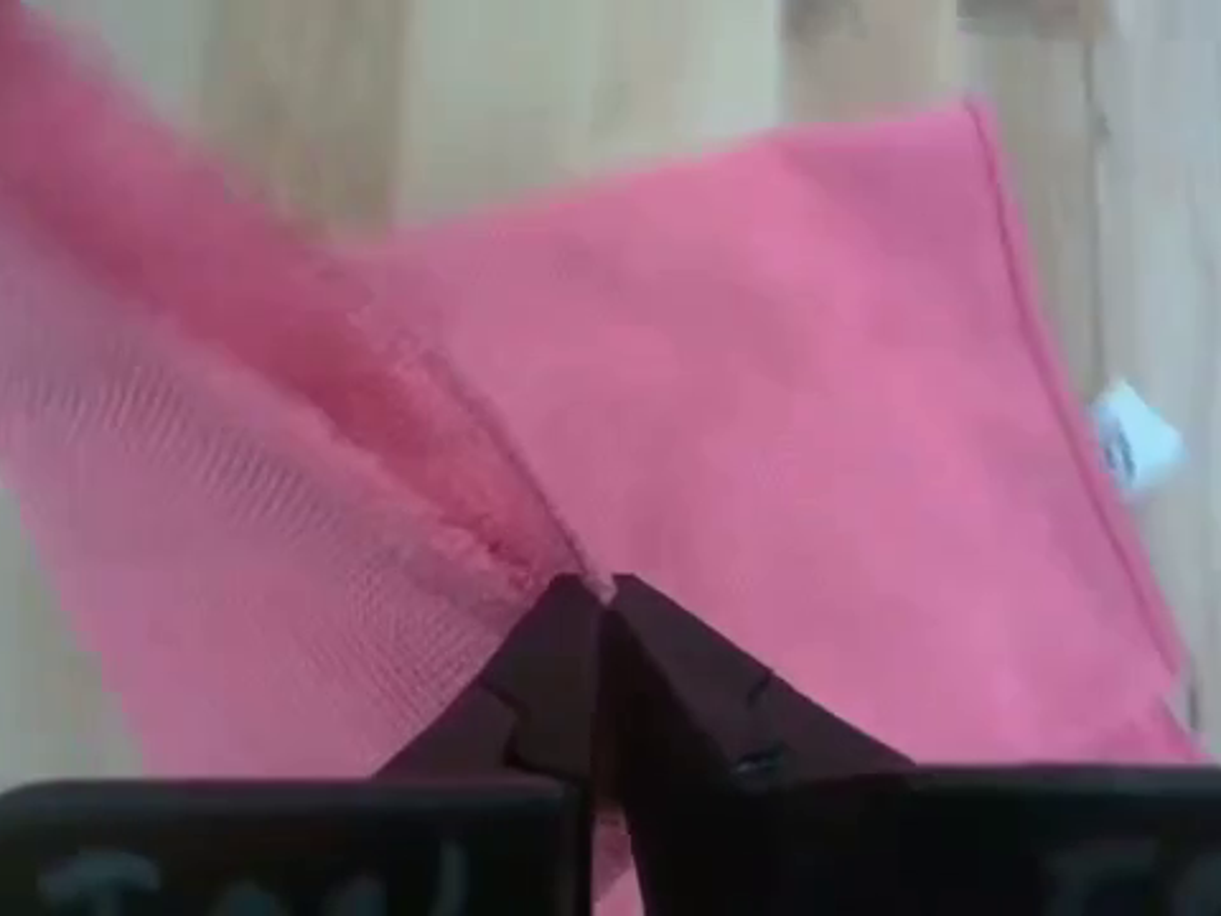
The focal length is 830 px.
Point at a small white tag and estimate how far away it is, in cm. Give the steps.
Location: (1145, 449)
Edges: (1094, 407), (1165, 477)
Apparent span = √((1165 − 1094)² + (477 − 407)²) = 100 px
Actual span ≈ 2.2 cm
Distance = focal length × actual span / apparent span = 830 × 2.2 / 100 = 18.3 cm
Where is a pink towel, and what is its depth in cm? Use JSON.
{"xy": [693, 377], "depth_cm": 17.5}
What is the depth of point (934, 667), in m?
0.17
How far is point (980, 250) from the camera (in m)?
0.19
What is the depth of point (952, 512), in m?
0.17
